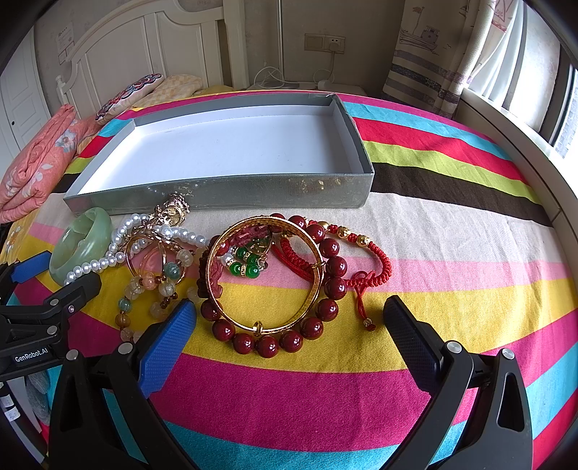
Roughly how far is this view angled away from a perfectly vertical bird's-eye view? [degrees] 37
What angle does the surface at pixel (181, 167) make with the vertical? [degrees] 90
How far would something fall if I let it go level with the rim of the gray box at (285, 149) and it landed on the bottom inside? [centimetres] 2.7
